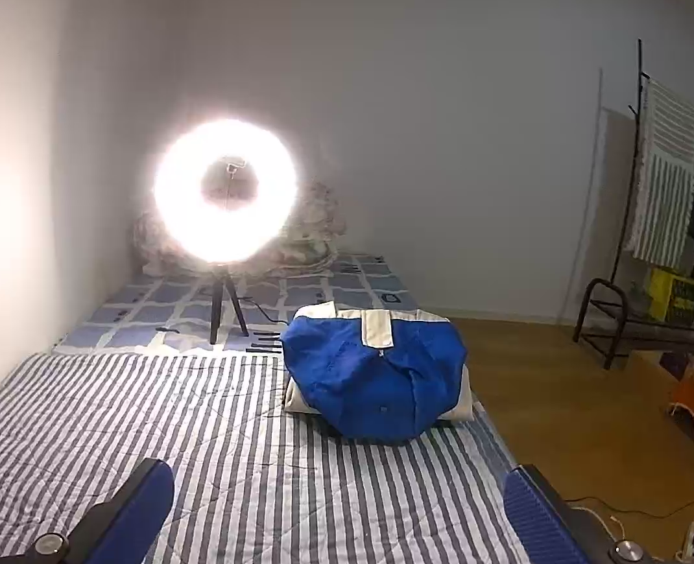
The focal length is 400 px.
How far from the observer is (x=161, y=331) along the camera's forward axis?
0.918m

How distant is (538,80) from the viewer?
1.831 meters

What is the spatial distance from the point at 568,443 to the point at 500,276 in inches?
45.26

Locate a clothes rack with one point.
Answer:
[682, 219]

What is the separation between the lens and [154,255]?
1.297m

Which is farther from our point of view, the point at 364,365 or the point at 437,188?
the point at 437,188

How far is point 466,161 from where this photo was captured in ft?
6.316

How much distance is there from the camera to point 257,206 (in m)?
0.914

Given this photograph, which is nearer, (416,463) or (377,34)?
(416,463)

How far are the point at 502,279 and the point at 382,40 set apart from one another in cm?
141.4

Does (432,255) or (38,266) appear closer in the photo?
(38,266)

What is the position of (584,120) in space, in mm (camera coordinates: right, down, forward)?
(1369, -990, 1902)

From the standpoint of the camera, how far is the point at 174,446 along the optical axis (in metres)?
0.513

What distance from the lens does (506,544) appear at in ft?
1.216

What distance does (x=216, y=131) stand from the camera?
847 mm

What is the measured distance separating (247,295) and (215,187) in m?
0.422

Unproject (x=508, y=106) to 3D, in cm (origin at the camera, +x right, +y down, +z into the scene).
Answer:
(85.0, -95.5, 186.5)

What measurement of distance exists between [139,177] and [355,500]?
54.75 inches
